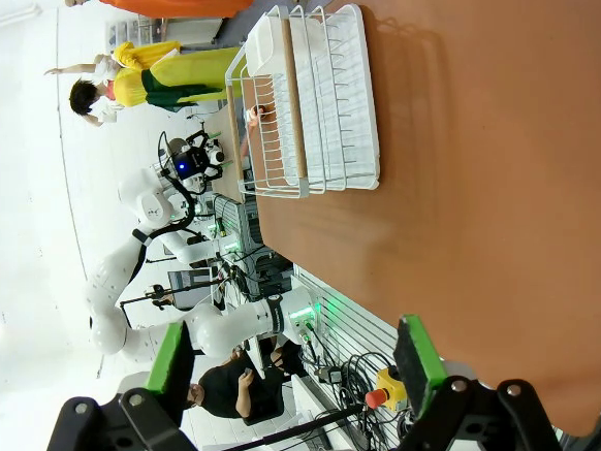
For the point at (251, 17) and the point at (499, 55), how much farther from the camera is the first? In cm, please.
327.1

How far into the scene is the point at (364, 269), counting from the camera? In cm, please.
71.7

I'm wondering how far the point at (235, 195) is from the point at (517, 228). In cm, please.
211.6

Depth check: is the point at (389, 67) in front of the point at (235, 195) from the camera's point of view? Write 1 for yes and 0 for no.
1

How far is the point at (517, 228) from where the picture was taken? In cm, please.
36.8

How much distance separates the camera from the point at (501, 275)? In cm, please.
39.9

I want to know how far the point at (499, 55) is from the point at (251, 17). In cm, please.
394.8

